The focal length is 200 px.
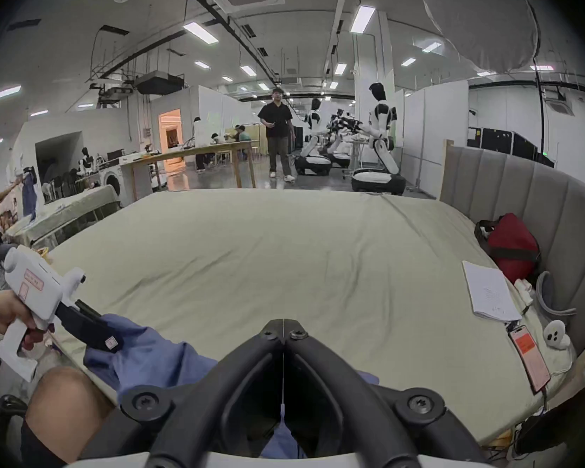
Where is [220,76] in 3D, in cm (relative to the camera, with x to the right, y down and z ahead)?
(-287.8, -645.9, 610.1)

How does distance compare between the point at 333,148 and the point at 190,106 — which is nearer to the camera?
the point at 333,148

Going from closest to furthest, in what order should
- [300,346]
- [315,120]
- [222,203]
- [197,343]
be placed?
[300,346]
[197,343]
[222,203]
[315,120]

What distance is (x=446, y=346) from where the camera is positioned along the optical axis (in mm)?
243

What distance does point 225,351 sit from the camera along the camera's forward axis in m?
0.265

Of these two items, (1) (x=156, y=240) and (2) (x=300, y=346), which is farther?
(1) (x=156, y=240)

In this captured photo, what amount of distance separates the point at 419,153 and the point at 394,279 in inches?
135.08

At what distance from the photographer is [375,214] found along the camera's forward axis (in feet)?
2.559

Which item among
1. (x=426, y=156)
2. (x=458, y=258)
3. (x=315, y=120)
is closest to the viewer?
(x=458, y=258)

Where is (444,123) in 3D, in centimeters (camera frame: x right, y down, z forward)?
(215.1, -155.8, 199.9)

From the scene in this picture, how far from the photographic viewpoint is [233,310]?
0.345 metres

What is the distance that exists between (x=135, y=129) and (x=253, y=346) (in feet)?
28.773

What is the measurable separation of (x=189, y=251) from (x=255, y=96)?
8.737 meters

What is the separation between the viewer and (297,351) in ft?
0.258

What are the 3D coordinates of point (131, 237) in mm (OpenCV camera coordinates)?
(-638, 12, 622)

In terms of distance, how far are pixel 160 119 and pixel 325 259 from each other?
8639 mm

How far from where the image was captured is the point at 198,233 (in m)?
0.639

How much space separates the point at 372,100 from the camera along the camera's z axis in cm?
455.3

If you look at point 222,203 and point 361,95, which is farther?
point 361,95

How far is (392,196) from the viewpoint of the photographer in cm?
102.8

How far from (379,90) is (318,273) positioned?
264.9 centimetres

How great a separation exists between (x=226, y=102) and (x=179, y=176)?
413.7cm

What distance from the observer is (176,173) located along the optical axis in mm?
5557
